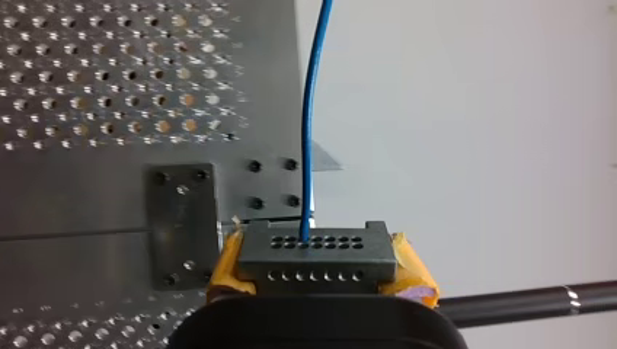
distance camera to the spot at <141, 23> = 13.3 inches
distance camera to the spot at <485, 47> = 15.4 inches
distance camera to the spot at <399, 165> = 15.3 inches
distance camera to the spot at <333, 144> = 14.9 inches
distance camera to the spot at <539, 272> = 16.3 inches
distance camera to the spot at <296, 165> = 14.1 inches
